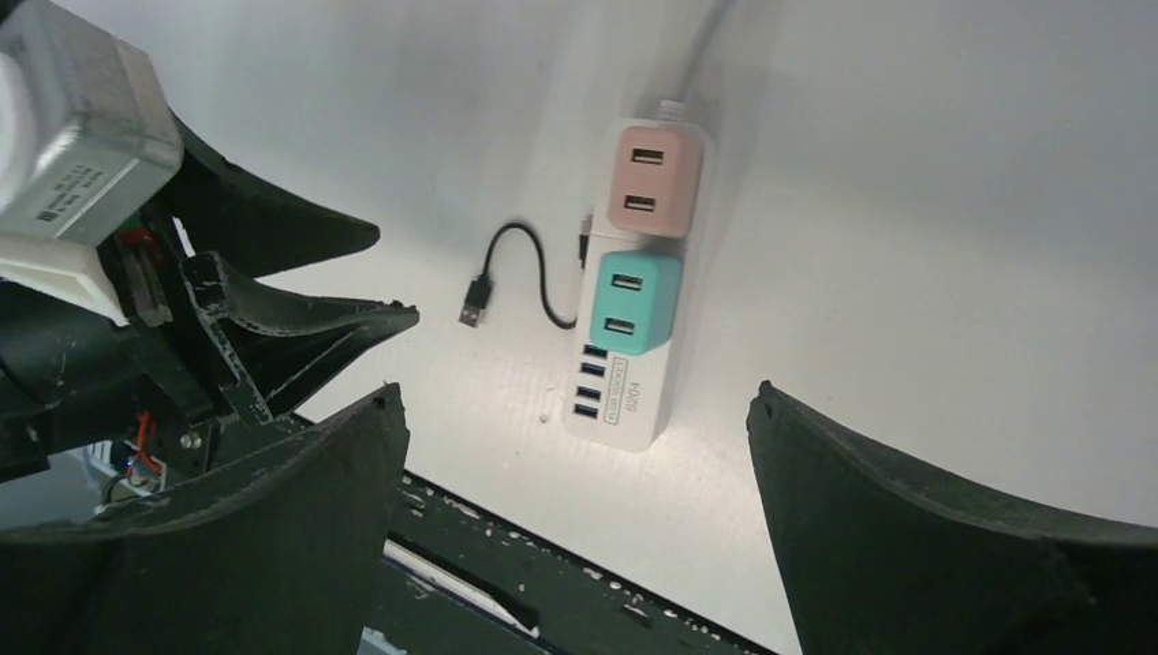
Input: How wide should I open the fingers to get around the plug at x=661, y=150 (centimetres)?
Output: Just about 3.5cm.
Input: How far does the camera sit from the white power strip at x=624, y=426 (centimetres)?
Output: 29.0cm, roughly.
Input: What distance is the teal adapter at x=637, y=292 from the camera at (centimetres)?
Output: Roughly 23.2cm.
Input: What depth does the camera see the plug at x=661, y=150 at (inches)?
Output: Estimated at 8.8in.
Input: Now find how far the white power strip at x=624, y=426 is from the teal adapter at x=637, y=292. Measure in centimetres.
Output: I'd say 8.5cm.
